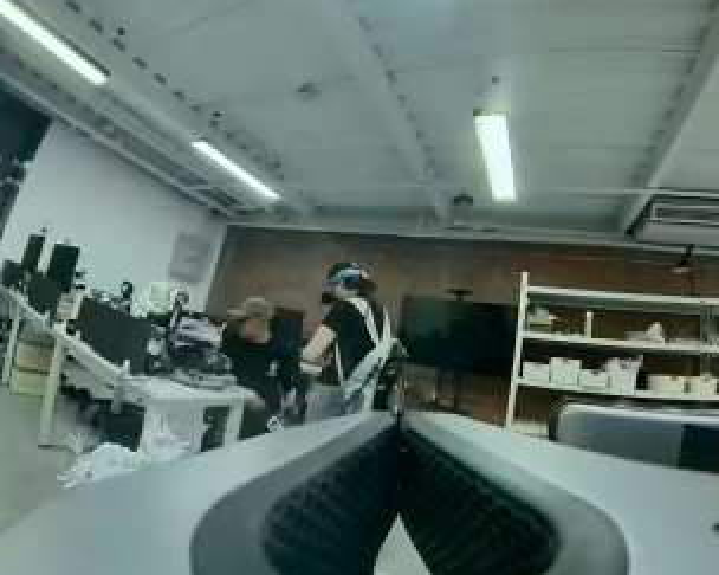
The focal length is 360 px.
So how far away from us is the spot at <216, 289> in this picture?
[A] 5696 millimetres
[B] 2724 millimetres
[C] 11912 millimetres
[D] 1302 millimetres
A
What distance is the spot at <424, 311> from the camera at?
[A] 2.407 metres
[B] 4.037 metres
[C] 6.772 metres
B
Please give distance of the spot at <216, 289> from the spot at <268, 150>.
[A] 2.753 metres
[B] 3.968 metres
A
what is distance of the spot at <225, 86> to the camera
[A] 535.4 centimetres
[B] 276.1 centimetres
B
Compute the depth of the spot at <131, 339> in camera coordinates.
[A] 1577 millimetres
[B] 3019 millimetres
A
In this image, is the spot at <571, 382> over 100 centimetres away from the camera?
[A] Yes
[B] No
A
